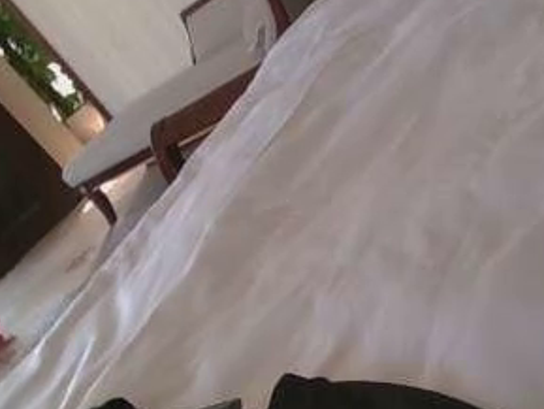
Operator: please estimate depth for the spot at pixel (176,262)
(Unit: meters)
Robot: It's roughly 0.723 m from the lens.
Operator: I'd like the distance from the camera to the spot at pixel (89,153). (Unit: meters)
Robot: It's 3.907 m away.
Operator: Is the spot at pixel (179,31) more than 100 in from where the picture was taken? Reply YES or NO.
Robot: YES
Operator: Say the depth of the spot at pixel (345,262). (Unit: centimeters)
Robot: Looks like 50.3 cm.
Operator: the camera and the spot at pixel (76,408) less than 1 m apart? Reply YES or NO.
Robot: YES
